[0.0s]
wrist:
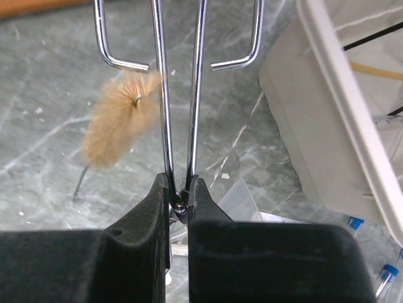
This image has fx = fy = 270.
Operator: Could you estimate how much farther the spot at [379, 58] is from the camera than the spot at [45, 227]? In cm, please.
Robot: 9.8
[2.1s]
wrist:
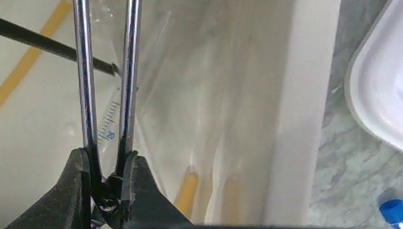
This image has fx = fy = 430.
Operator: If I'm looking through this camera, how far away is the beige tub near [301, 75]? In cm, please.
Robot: 11.7
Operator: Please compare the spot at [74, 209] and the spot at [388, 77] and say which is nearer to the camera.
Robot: spot at [74, 209]
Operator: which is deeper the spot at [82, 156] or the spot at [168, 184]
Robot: spot at [168, 184]
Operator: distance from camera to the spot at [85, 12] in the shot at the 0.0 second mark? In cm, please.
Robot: 29.0
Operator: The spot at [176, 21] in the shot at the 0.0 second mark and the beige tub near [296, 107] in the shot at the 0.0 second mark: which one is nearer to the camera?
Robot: beige tub near [296, 107] in the shot at the 0.0 second mark
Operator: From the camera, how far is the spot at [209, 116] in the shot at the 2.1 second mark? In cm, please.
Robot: 25.4
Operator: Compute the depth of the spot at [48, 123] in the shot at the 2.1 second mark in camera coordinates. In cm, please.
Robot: 25.6
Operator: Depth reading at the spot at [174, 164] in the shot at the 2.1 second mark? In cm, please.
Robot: 25.4
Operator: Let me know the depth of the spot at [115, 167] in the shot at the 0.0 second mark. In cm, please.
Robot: 28.0
